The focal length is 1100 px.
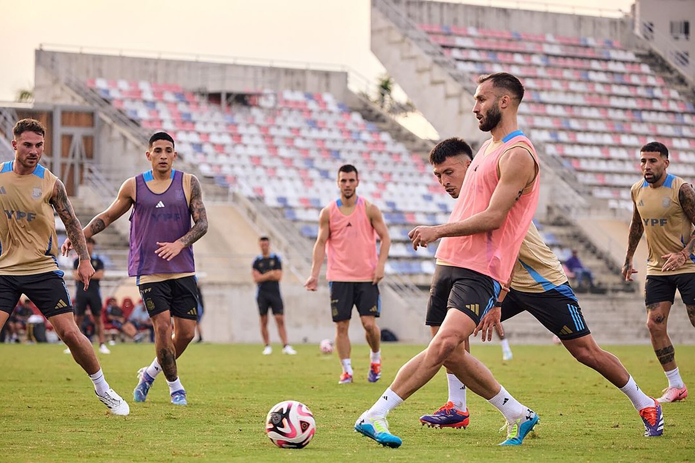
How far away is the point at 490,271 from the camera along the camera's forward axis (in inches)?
296

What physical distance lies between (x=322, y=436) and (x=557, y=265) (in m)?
2.25

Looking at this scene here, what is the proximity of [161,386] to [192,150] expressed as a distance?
23.1m

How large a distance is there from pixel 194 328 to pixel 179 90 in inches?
1204

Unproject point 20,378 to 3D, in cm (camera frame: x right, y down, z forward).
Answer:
(-421, 189, 1417)

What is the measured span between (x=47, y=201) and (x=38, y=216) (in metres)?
0.17

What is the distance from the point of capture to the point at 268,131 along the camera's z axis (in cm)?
3919

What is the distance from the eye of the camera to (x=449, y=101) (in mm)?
41719

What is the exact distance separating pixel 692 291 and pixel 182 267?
5209mm

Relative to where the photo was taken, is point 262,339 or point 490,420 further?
point 262,339

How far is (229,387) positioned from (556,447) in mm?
6036

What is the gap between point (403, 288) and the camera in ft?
95.7

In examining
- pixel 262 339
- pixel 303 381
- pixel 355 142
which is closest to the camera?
pixel 303 381

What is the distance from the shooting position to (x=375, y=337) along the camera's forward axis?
1415 centimetres

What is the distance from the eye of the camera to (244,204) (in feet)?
104

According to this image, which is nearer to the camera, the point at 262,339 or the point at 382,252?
the point at 382,252

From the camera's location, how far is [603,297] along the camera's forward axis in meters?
30.1

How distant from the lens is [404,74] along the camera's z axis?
43.8 m

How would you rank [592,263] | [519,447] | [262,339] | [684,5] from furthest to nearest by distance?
[684,5], [592,263], [262,339], [519,447]

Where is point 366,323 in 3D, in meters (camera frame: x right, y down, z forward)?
(0.25, 1.19, 14.21)

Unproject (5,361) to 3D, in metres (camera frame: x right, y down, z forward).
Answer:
(-5.49, 2.10, 17.70)

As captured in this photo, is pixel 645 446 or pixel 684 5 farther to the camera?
pixel 684 5

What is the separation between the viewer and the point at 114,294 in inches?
1062
